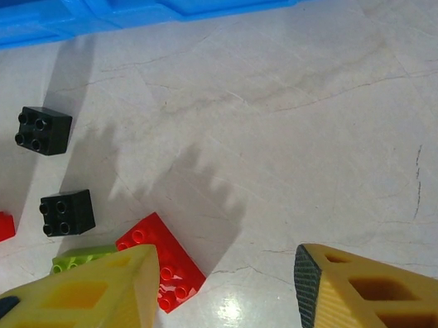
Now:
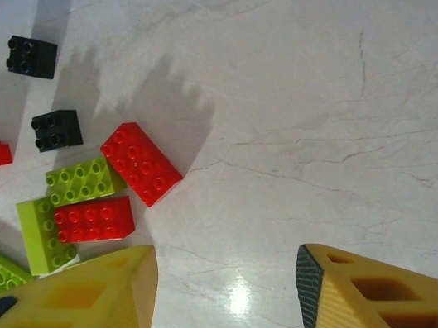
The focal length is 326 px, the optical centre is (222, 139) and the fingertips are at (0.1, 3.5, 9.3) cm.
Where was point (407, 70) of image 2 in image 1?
out of view
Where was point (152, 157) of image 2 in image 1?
[173, 258]
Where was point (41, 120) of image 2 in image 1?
[51, 202]
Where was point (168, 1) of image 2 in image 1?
[200, 86]
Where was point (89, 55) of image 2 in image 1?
[107, 133]
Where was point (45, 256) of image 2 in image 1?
out of view
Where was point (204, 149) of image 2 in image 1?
[231, 251]
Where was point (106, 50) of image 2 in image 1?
[126, 130]
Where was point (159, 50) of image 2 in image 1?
[186, 138]
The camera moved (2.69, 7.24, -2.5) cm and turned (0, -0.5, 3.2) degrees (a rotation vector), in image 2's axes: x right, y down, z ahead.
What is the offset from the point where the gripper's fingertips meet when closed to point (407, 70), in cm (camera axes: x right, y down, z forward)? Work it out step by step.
Same point in image 1: out of view, so can't triangulate
Depth by eye ≈ 21.5 cm
Right of the camera ≈ 12.4 cm
Down from the camera ≈ -4.6 cm
From the fingertips = (right, down, depth) - fingertips = (12.4, -4.6, 21.5) - (0.1, 3.5, 9.3) = (12.3, -8.1, 12.2) cm
Would closing now pinch that exact spot? no
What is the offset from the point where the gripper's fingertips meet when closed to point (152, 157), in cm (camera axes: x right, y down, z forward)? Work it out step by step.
Same point in image 1: (173, 258)
Lens distortion: small
Corrected for the turn = (173, 258) rotated by (0, 0.5, -3.2) degrees = (183, 260)
Parallax in y = 260 - 157 = 103 px
Pixels from centre = 260 - 139 = 121 px
Depth = (focal length × move down - pixels from centre × move ahead) / parallax = (326 × 7.24 - 121 × (-2.5)) / 103 = (2360.24 - (-302.5)) / 103 = 2662.74 / 103 = 25.9 cm
Right of the camera = (x - centre x) × depth / focal length = (152 - 222) × 25.9 / 326 = -5.6 cm
Down from the camera = (y - centre y) × depth / focal length = (157 - 139) × 25.9 / 326 = 1.4 cm
From the fingertips = (right, down, depth) - fingertips = (-5.6, 1.4, 25.9) - (0.1, 3.5, 9.3) = (-5.7, -2.1, 16.6) cm
Would closing now pinch that exact spot? no
